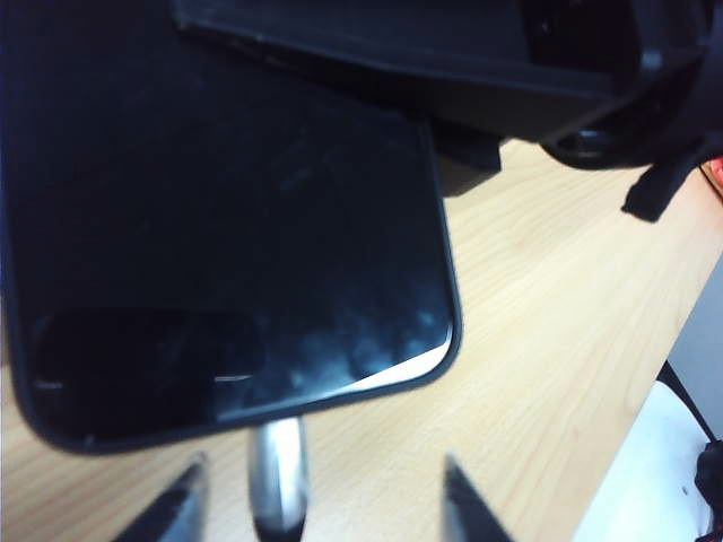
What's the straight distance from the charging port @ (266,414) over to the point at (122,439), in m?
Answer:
~0.023m
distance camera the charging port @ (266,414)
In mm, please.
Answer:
~92mm
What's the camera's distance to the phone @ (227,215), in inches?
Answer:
~3.7in
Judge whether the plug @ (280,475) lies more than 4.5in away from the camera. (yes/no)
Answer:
no
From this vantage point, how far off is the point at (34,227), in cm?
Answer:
~8.3cm
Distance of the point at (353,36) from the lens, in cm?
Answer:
~9.7cm
